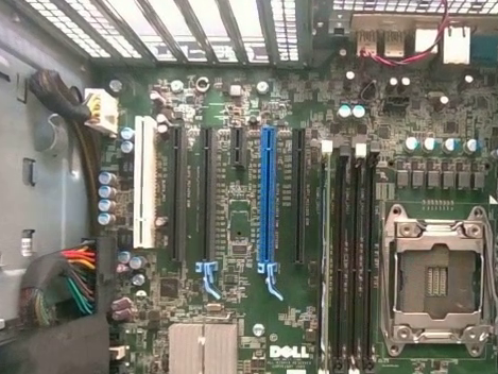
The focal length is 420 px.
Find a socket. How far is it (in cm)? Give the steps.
Position in the image: (436, 279)
Opposite edges: (437, 220), (437, 343)
Size in pixels = 343 − 220 = 123 px
Real size ≈ 8.5 cm
Depth = focal length × real size ÷ size in pixels = 420 × 8.5 ÷ 123 = 29.0 cm
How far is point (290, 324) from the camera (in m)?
0.29
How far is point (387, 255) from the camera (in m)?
0.29
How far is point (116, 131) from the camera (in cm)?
28.6
